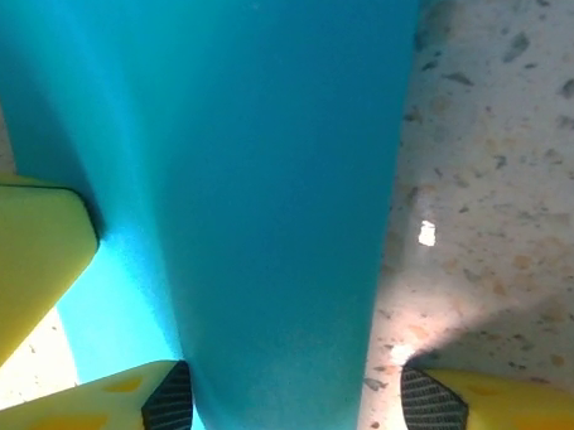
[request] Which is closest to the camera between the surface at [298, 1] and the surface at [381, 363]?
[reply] the surface at [298, 1]
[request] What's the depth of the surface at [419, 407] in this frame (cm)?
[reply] 9.0 cm
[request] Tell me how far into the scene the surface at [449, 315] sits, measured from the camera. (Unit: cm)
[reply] 8.0 cm
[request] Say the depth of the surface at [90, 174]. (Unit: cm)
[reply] 9.8 cm
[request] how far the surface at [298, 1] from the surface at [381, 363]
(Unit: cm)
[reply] 6.4 cm
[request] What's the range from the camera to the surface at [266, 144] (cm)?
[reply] 7.6 cm
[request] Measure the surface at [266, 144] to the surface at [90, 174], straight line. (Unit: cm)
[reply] 4.3 cm
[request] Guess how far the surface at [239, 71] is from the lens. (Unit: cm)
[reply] 7.2 cm
